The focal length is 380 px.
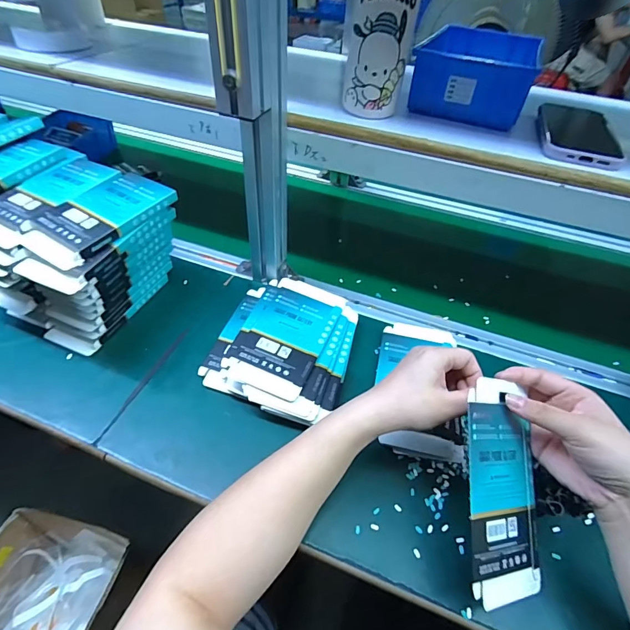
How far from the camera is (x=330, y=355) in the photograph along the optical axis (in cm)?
45.5

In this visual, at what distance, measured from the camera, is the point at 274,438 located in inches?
15.84

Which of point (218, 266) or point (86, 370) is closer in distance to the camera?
point (86, 370)

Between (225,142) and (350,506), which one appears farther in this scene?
(225,142)

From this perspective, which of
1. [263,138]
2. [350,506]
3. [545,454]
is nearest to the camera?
[545,454]

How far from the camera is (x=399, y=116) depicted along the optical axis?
0.464 meters

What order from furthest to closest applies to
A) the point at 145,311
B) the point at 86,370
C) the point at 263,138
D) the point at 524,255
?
the point at 524,255, the point at 145,311, the point at 86,370, the point at 263,138

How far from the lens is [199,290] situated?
0.558 meters

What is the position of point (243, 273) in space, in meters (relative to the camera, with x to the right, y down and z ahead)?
(-0.110, -0.064, 0.583)

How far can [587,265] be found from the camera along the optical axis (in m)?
0.692

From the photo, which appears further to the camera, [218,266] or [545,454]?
[218,266]

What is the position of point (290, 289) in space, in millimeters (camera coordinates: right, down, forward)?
(-34, -35, 515)

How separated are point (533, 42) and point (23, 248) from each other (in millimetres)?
665

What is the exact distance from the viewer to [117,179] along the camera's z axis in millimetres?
459

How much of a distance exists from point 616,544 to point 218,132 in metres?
0.570

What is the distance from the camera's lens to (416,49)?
1.372 ft

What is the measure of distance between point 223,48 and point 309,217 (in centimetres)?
52.9

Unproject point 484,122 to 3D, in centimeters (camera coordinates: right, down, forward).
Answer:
(19.5, -22.1, 43.5)

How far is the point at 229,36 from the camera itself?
1.055ft

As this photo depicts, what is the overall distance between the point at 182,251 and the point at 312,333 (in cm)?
28.6

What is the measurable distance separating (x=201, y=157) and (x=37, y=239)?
1.897 ft

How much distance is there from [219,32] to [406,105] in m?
0.231

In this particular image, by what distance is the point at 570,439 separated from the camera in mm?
294
